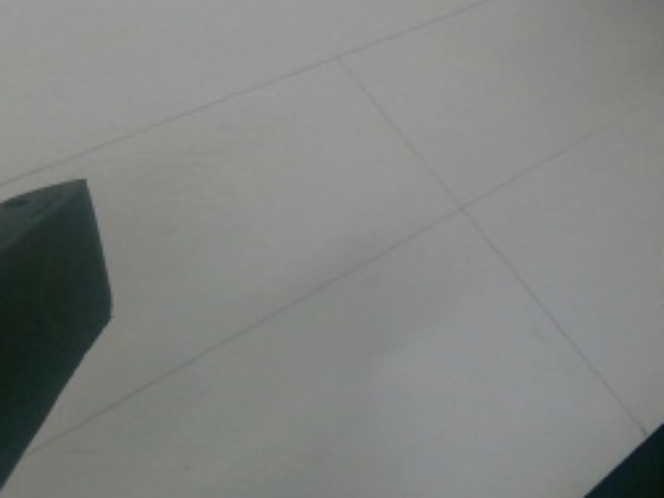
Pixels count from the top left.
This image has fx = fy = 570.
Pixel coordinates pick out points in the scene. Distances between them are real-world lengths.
As the crow flies, the spot at [285, 465] to the spot at [533, 27] is 0.245 m.
The direct distance between the spot at [122, 104] and the spot at [98, 407] works out to 0.122 m.
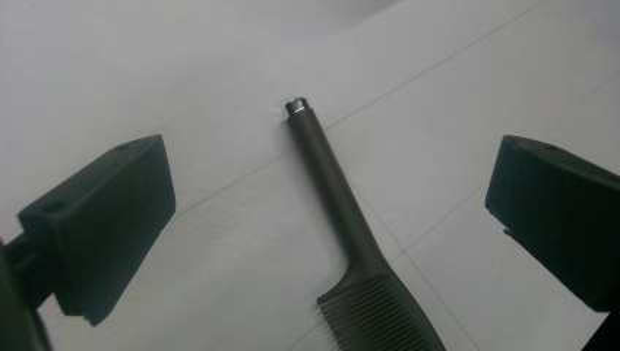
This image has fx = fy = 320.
As the crow flies, the spot at [119, 331] to the spot at [40, 92] is 0.151 m.
The direct distance between the spot at [92, 329] and the spot at [252, 294] works out to 0.079 m.
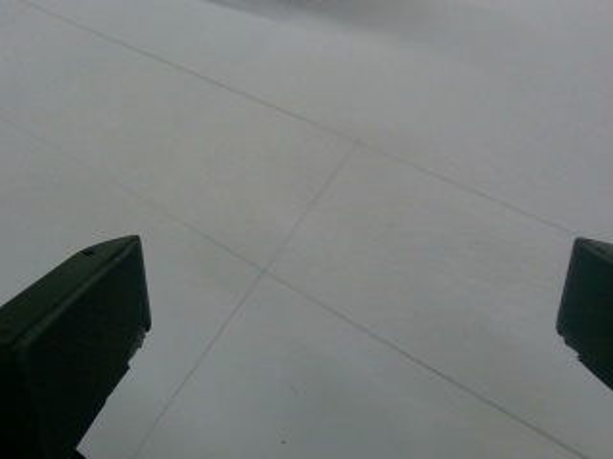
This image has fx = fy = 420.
As the crow flies, the spot at [2, 354] to the spot at [288, 285] is 0.153 m.
The direct distance between the spot at [431, 127] and the spot at [165, 127] works out to 0.162 m.
